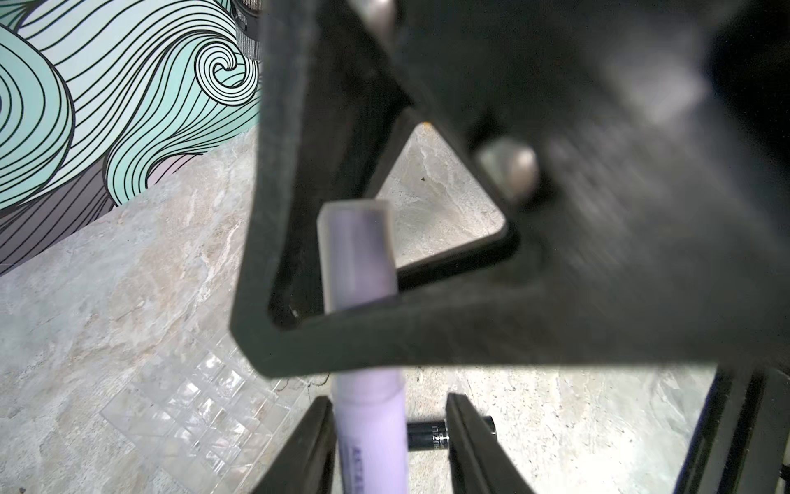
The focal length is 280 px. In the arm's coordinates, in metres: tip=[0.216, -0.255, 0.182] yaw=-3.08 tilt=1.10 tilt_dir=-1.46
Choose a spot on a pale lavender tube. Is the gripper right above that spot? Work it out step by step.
Pale lavender tube: at (385, 457)
Going straight down, the gripper lands at: (411, 443)
Offset right in the picture ≈ 0.002 m
Offset up in the picture ≈ -0.013 m
Picture right, in the arm's axes = (cos(yaw), sin(yaw)) = (cos(-3.08), sin(-3.08)) = (-0.998, -0.062)
Picture up, in the arm's axes = (-sin(yaw), cos(yaw)) = (0.062, -0.998)
Move = offset right · picture right + offset up · picture up = 0.002 · (-0.998, -0.062) + (-0.013) · (0.062, -0.998) = (-0.003, 0.013) m
Goal = tip + move = (0.216, -0.255) + (-0.003, 0.013) = (0.213, -0.242) m
Length of the move = √((-0.003)² + 0.013²) = 0.013 m
Lined up (within 0.02 m)? 0.013 < 0.02, so yes
